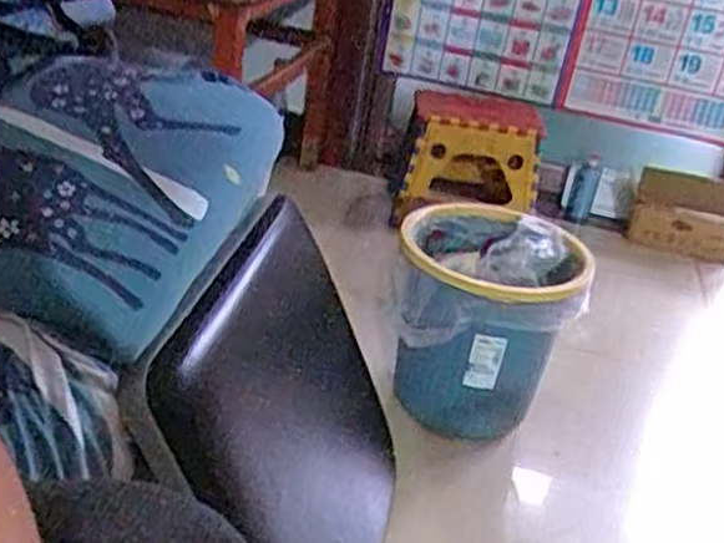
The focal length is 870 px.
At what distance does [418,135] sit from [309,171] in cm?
34.5

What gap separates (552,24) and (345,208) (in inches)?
26.73

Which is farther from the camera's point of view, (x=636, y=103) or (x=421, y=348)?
(x=636, y=103)

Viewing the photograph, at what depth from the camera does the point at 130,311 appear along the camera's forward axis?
693 millimetres

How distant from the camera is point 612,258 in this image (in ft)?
6.963

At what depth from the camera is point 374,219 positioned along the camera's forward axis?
2070mm

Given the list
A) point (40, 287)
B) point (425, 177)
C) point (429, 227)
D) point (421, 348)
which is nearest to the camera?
point (40, 287)

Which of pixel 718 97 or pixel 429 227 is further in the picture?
pixel 718 97

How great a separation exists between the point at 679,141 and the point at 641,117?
3.90 inches

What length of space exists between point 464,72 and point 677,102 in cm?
53.9

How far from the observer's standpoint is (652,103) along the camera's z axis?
1.917 m

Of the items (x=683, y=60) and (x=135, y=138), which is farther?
(x=683, y=60)

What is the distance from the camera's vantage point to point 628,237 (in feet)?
6.836

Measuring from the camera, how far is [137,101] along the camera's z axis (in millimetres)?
828

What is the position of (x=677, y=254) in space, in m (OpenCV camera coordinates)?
(0.727, -0.039, 2.015)

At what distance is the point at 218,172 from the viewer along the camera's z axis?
2.603 feet

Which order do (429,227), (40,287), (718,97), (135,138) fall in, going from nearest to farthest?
(40,287), (135,138), (429,227), (718,97)

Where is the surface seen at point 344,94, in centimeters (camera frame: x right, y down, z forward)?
(-4.6, -46.9, 229.0)

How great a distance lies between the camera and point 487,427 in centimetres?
126.2

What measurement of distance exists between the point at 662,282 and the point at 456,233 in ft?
2.985

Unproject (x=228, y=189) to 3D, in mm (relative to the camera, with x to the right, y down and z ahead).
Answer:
(-122, -74, 788)

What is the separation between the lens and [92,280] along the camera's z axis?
2.259 feet

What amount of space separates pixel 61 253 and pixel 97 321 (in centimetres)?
6.1
